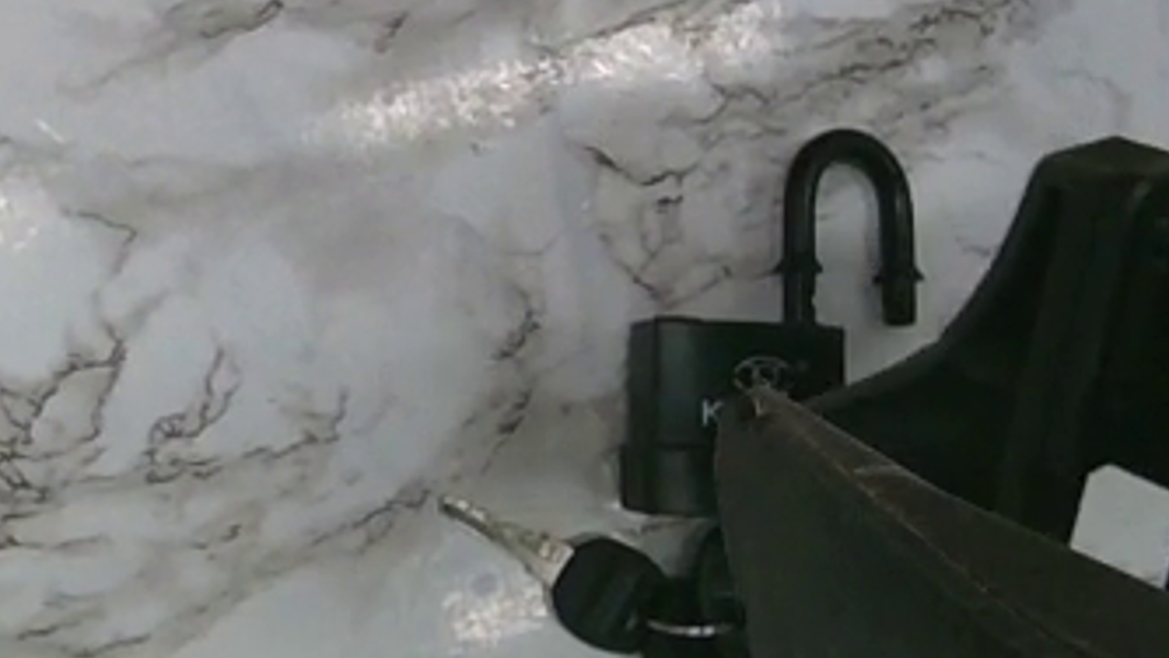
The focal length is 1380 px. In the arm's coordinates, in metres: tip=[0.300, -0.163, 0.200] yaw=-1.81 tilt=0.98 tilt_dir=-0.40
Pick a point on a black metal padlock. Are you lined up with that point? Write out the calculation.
Black metal padlock: pixel (691, 365)
Spot straight below the gripper: (184, 390)
Error right in the image ≈ 0.120 m
Error up in the image ≈ 0.006 m
Image right, in the arm's axes = (cos(yaw), sin(yaw)) = (cos(-1.81), sin(-1.81)) = (-0.237, -0.972)
Image up, in the arm's axes = (-sin(yaw), cos(yaw)) = (0.972, -0.237)
Move = error right × image right + error up × image up = 0.120 × (-0.237, -0.972) + 0.006 × (0.972, -0.237) = (-0.023, -0.118) m
Goal = tip + move = (0.300, -0.163) + (-0.023, -0.118) = (0.277, -0.281) m
Distance to move = √((-0.023)² + (-0.118)²) = 0.120 m
Lined up (within 0.02 m)? 0.120 ≥ 0.02, so no
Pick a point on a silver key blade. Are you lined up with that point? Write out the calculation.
Silver key blade: pixel (540, 551)
Spot straight below the gripper: (184, 390)
Error right in the image ≈ 0.090 m
Error up in the image ≈ -0.041 m
Image right, in the arm's axes = (cos(yaw), sin(yaw)) = (cos(-1.81), sin(-1.81)) = (-0.237, -0.972)
Image up, in the arm's axes = (-sin(yaw), cos(yaw)) = (0.972, -0.237)
Move = error right × image right + error up × image up = 0.090 × (-0.237, -0.972) + (-0.041) × (0.972, -0.237) = (-0.061, -0.078) m
Goal = tip + move = (0.300, -0.163) + (-0.061, -0.078) = (0.239, -0.241) m
Distance to move = √((-0.061)² + (-0.078)²) = 0.099 m
Lined up (within 0.02 m)? 0.099 ≥ 0.02, so no
